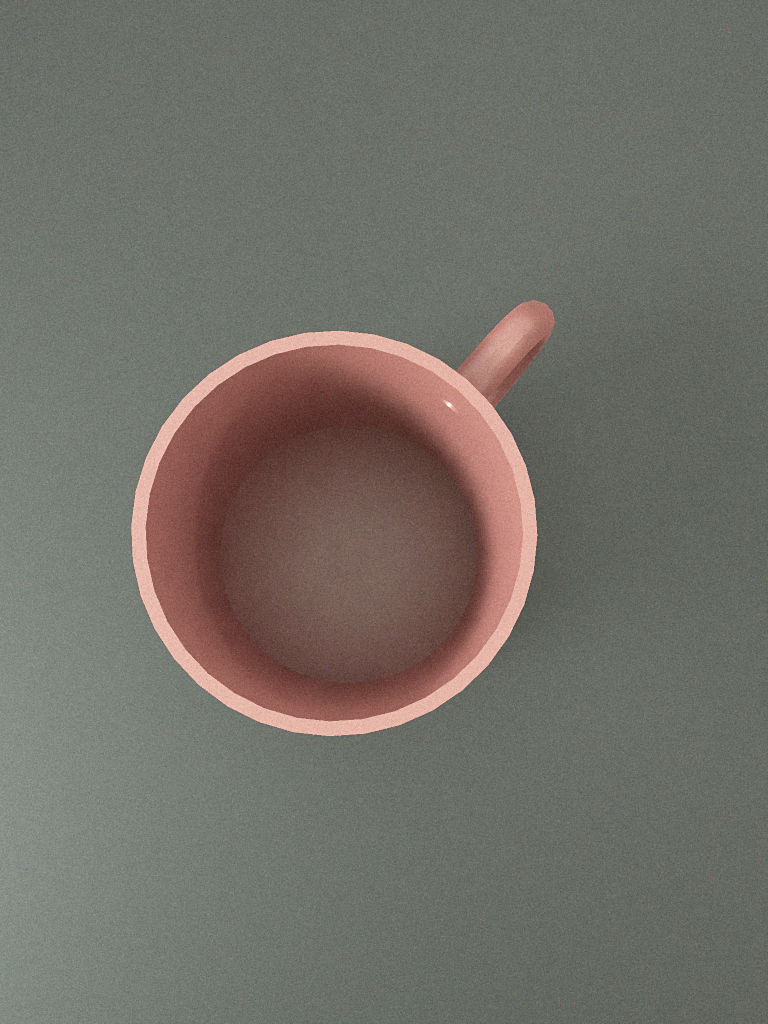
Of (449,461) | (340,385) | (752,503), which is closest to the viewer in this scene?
(340,385)

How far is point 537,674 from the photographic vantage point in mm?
347

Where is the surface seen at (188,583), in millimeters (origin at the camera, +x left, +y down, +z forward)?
(49, 18, 280)

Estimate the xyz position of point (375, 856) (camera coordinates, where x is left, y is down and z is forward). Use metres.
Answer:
(0.003, 0.105, 0.342)

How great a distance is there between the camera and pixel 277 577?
0.345 meters

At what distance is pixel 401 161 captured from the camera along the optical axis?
360 millimetres

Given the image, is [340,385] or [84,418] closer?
[340,385]

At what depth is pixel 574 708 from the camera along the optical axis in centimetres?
34.6

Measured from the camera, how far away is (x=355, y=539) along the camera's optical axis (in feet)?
1.134

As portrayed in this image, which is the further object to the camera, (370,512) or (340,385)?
(370,512)

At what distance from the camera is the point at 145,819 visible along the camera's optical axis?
0.343 m

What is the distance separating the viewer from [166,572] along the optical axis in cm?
25.4

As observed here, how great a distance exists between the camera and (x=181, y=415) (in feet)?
0.780

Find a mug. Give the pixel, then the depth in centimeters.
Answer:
[341, 526], 34.6 centimeters

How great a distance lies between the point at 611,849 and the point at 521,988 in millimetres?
50

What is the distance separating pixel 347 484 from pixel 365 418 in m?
0.025

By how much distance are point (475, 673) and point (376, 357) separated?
0.072 meters

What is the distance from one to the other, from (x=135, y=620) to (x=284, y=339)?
0.462 ft
